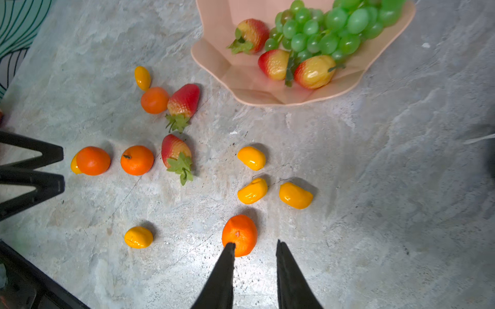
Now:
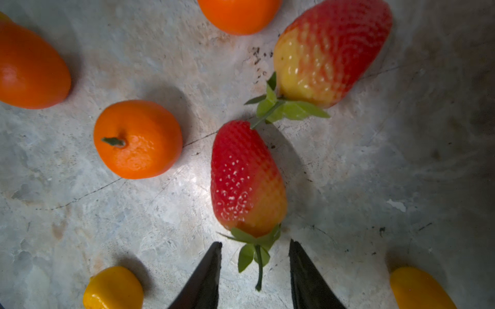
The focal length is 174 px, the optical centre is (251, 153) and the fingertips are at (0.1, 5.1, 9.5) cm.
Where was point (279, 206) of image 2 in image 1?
[186, 151]
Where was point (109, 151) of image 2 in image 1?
[126, 162]
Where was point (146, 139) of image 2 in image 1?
[139, 154]
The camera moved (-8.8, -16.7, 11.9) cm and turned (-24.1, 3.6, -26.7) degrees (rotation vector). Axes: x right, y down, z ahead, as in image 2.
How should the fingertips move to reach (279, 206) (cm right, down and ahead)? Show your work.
Same point in image 1: (186, 151)
Lens distortion: small
With the camera's turn undone = (186, 151) rotated by (24.1, -3.6, 26.7) degrees = (191, 35)
Disparity in y = 35 - 206 = -171 px
Pixels from centre = 35 - 153 = -118 px
Depth = (focal length * move down - pixels from centre * move ahead) / disparity = (174 * (-16.7) - (-118) * 11.9) / (-171) = (-2905.8 - (-1404.2)) / (-171) = -1501.6 / (-171) = 8.8 cm
Right of the camera ~ 1.4 cm
Down from the camera ~ 2.5 cm
Offset = (right, down, depth) - fingertips = (1.4, 2.5, 8.8) - (0.1, 5.1, 9.5) = (1.3, -2.6, -0.7) cm
Between the fingers? no
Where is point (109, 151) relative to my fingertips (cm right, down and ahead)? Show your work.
Same point in image 1: (126, 162)
Lens distortion: small
With the camera's turn undone = (126, 162) rotated by (24.1, -3.6, 26.7) degrees = (118, 11)
Disparity in y = 11 - 151 = -140 px
Pixels from centre = 11 - 153 = -142 px
Depth = (focal length * move down - pixels from centre * move ahead) / disparity = (174 * (-16.7) - (-142) * 11.9) / (-140) = (-2905.8 - (-1689.8)) / (-140) = -1216 / (-140) = 8.7 cm
Right of the camera = (x - centre x) * depth / focal length = (109 - 251) * 8.7 / 174 = -7.1 cm
Down from the camera = (y - centre y) * depth / focal length = (151 - 153) * 8.7 / 174 = -0.1 cm
Offset = (right, down, depth) - fingertips = (-7.1, -0.1, 8.7) - (0.1, 5.1, 9.5) = (-7.2, -5.2, -0.8) cm
Between the fingers? no
